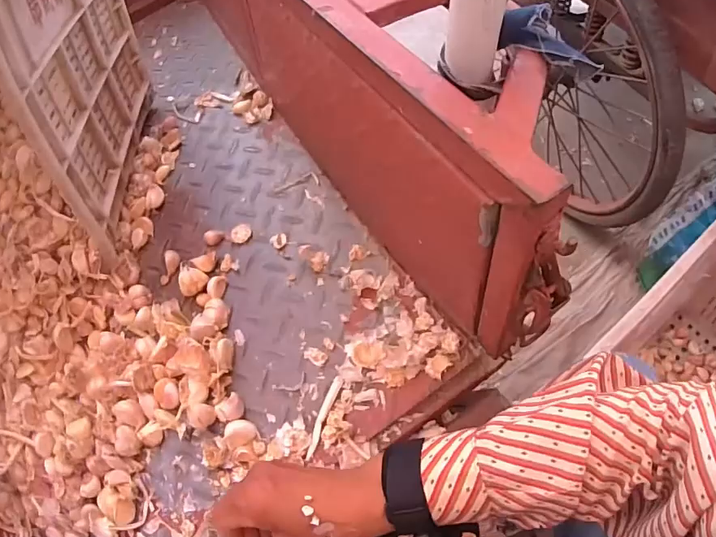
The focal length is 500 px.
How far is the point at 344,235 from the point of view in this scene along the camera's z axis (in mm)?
537

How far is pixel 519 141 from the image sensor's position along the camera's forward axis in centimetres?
24.5

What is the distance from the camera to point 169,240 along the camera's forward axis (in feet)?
1.932

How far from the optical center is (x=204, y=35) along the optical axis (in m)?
0.808

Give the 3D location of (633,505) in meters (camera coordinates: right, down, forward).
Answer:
(0.156, 0.156, 0.252)

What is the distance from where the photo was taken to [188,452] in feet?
1.488

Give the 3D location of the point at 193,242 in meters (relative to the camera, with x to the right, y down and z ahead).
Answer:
(-0.199, -0.025, 0.576)

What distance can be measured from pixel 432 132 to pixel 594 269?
30.75 inches

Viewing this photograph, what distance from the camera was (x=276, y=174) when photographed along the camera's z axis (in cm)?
59.8

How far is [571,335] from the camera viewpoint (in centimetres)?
84.9

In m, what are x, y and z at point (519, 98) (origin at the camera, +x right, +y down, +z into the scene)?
(0.089, -0.096, 0.261)

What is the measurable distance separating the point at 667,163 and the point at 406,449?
1.864ft

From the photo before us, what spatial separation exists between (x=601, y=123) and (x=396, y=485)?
736mm

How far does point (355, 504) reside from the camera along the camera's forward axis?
289 millimetres

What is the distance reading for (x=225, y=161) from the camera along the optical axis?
625 millimetres
